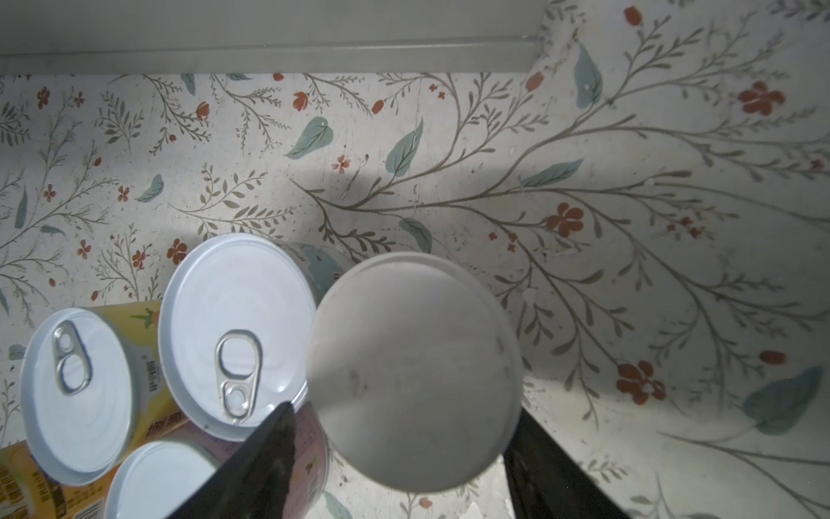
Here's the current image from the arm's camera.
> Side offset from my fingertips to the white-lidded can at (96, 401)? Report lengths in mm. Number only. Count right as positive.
-138
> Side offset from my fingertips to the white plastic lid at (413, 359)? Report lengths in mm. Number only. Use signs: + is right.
+5
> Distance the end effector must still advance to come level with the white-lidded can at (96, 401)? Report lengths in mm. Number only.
30
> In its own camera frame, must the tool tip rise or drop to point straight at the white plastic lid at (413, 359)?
up
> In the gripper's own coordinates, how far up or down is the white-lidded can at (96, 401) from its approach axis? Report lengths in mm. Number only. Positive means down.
+29
